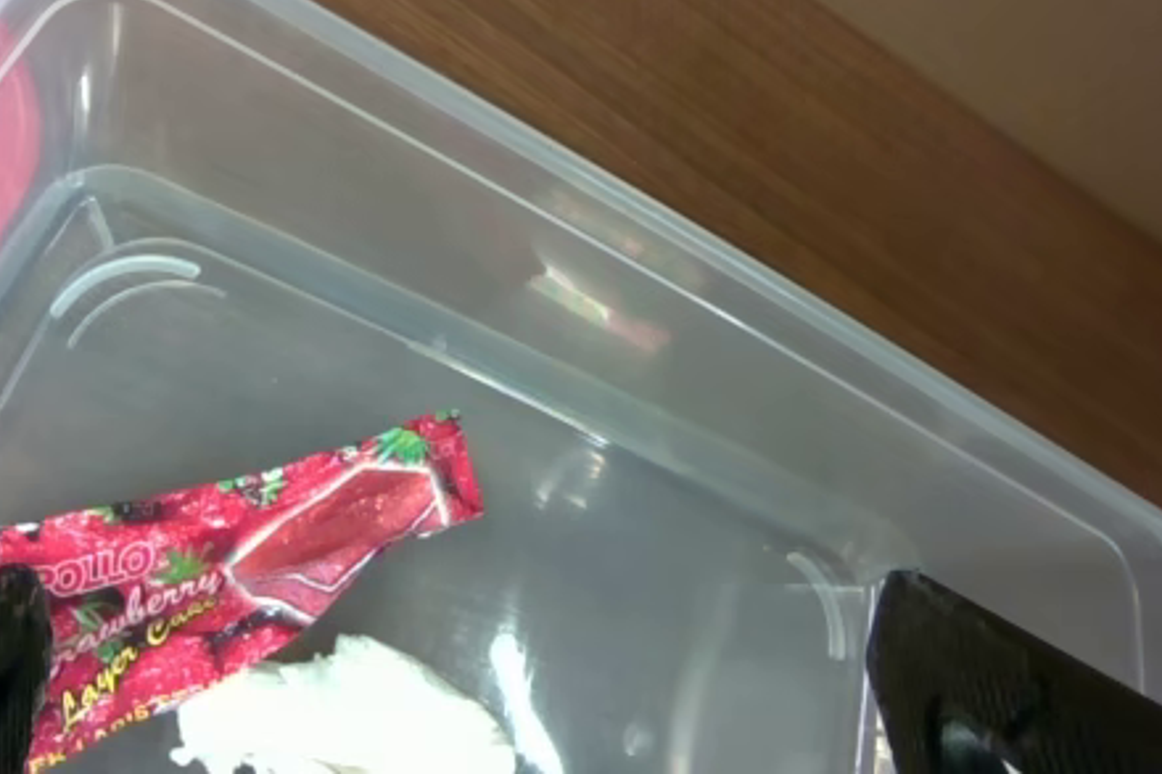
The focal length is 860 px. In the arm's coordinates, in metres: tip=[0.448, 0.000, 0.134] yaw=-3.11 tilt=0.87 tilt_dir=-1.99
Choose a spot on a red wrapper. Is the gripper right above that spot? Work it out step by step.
Red wrapper: pixel (207, 550)
Going straight down, the gripper lands at: (230, 595)
Error right in the image: about -0.006 m
Error up in the image: about 0.009 m
Image right, in the arm's axes = (cos(yaw), sin(yaw)) = (cos(-3.11), sin(-3.11)) = (-1.000, -0.032)
Image up, in the arm's axes = (-sin(yaw), cos(yaw)) = (0.032, -1.000)
Move = error right * image right + error up * image up = -0.006 * (-1.000, -0.032) + 0.009 * (0.032, -1.000) = (0.006, -0.009) m
Goal = tip + move = (0.448, 0.000) + (0.006, -0.009) = (0.454, -0.009) m
Distance to move = sqrt(0.006^2 + (-0.009)^2) = 0.011 m
Lined up (within 0.02 m)? 0.011 < 0.02, so yes
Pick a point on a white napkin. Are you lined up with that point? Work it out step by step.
White napkin: pixel (336, 709)
Going straight down, the gripper lands at: (230, 595)
Error right in the image: about 0.025 m
Error up in the image: about -0.024 m
Image right, in the arm's axes = (cos(yaw), sin(yaw)) = (cos(-3.11), sin(-3.11)) = (-1.000, -0.032)
Image up, in the arm's axes = (-sin(yaw), cos(yaw)) = (0.032, -1.000)
Move = error right * image right + error up * image up = 0.025 * (-1.000, -0.032) + (-0.024) * (0.032, -1.000) = (-0.026, 0.023) m
Goal = tip + move = (0.448, 0.000) + (-0.026, 0.023) = (0.422, 0.023) m
Distance to move = sqrt((-0.026)^2 + 0.023^2) = 0.035 m
Lined up (within 0.02 m)? 0.035 >= 0.02, so no
